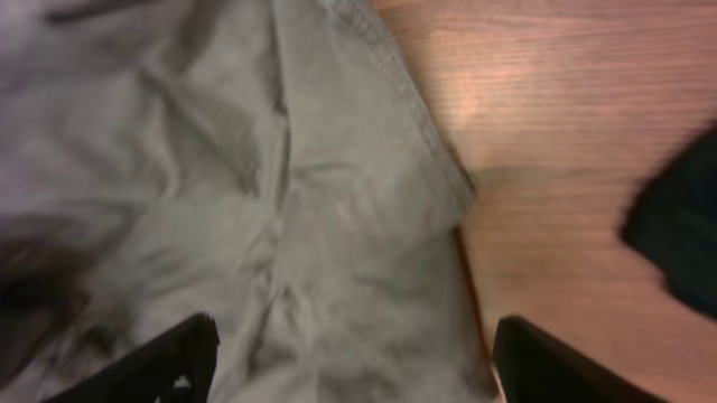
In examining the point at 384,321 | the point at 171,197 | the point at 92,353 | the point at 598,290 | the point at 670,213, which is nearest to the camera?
the point at 670,213

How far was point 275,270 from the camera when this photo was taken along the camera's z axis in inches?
11.00

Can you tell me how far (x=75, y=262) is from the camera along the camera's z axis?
1.008ft

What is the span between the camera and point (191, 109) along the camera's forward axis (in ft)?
0.90

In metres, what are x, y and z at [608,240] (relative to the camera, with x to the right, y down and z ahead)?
(0.145, 0.023, 0.206)

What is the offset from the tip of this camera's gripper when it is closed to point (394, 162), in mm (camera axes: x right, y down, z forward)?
(26, -59, 144)

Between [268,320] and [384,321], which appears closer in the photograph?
[384,321]

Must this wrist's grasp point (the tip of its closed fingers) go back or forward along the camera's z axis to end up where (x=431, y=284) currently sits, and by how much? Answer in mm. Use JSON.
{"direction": "forward", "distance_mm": 148}

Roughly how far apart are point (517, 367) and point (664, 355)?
0.19 metres

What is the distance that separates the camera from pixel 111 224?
299 millimetres

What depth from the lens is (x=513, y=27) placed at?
20.7cm

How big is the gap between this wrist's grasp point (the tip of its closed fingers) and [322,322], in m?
0.19

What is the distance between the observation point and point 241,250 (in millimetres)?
286

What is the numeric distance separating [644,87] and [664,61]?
1.5 centimetres

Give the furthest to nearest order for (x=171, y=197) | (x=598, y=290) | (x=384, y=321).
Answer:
1. (x=171, y=197)
2. (x=384, y=321)
3. (x=598, y=290)

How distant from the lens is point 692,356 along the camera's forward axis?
0.20 m

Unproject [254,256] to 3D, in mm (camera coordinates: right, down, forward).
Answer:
(-78, 44, 283)

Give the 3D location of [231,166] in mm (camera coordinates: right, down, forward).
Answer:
(-94, -26, 276)

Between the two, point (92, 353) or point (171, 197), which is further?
point (92, 353)

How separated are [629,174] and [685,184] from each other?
2.4 centimetres

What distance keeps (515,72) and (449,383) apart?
0.20 meters

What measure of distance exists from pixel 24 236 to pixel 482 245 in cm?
36.5

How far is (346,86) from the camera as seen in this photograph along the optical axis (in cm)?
24.2

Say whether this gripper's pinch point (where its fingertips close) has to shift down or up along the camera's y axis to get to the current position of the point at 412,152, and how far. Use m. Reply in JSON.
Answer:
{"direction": "up", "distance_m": 0.065}

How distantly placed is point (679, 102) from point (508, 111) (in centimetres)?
8.3

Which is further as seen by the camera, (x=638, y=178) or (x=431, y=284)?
(x=431, y=284)

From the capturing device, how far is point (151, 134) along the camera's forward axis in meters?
0.28
